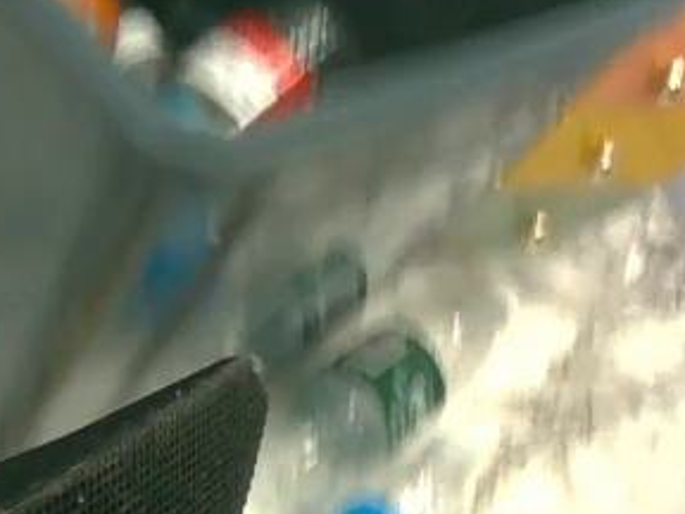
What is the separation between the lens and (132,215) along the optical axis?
258 mm

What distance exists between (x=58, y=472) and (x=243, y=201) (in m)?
0.153

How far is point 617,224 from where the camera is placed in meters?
0.823

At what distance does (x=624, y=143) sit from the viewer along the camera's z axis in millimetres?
632

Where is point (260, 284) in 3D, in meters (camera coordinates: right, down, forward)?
(-0.024, 0.009, 0.351)

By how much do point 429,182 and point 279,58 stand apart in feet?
0.656

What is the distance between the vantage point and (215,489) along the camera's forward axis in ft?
0.456

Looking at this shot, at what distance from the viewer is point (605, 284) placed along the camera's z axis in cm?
77.7

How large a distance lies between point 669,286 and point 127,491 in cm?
74.8

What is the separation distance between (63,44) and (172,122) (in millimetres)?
26

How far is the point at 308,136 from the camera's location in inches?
9.31

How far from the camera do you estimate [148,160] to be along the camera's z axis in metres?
0.233

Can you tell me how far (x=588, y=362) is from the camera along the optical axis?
28.43 inches

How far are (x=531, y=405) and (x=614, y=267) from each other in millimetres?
168

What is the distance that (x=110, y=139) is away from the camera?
0.783 feet

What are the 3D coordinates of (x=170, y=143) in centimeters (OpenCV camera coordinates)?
(-3.3, -2.3, 22.4)

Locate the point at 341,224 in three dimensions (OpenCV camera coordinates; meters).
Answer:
(0.001, -0.011, 0.352)

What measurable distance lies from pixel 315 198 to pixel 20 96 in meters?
0.079
